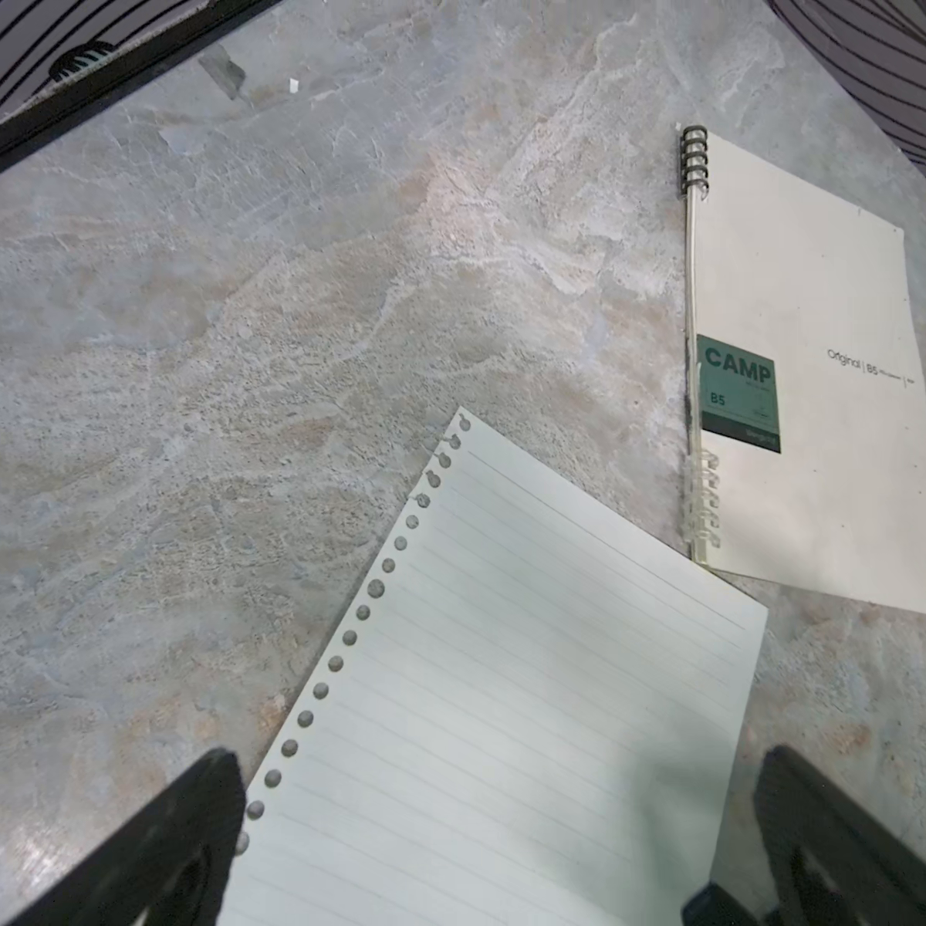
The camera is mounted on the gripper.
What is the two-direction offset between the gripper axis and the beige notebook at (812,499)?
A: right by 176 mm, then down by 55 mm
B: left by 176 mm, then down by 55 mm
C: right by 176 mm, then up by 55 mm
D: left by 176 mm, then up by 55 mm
A
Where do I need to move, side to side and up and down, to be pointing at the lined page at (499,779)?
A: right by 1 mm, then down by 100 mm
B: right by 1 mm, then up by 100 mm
A
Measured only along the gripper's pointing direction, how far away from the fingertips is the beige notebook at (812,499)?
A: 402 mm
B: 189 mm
B
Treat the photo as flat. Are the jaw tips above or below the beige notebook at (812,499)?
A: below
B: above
A
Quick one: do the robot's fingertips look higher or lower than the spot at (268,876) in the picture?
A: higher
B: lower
A
